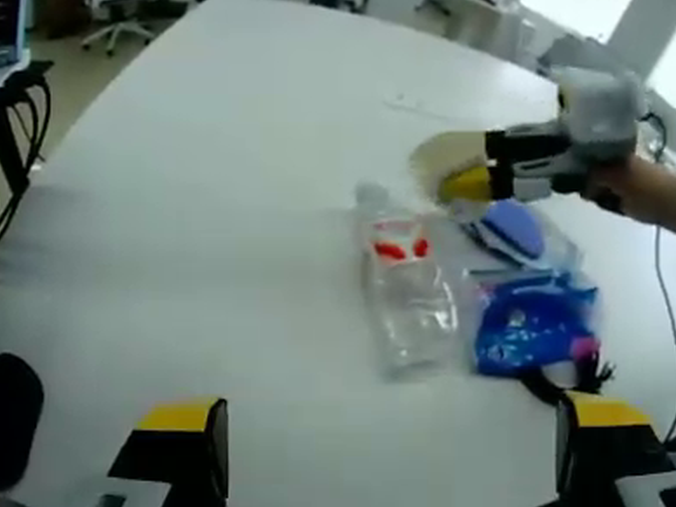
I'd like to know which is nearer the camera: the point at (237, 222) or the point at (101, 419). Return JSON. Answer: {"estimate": "point at (101, 419)"}
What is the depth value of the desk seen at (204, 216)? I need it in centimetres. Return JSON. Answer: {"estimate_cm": 33.0}
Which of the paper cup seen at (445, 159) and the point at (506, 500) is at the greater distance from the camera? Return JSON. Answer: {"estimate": "paper cup seen at (445, 159)"}
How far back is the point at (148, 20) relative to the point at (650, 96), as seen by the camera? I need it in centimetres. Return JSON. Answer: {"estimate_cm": 53.0}
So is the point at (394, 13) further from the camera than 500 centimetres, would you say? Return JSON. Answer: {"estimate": false}
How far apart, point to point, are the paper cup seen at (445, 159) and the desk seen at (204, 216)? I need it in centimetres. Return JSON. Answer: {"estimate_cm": 22.9}
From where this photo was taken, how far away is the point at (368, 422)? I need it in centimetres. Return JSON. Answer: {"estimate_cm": 24.4}
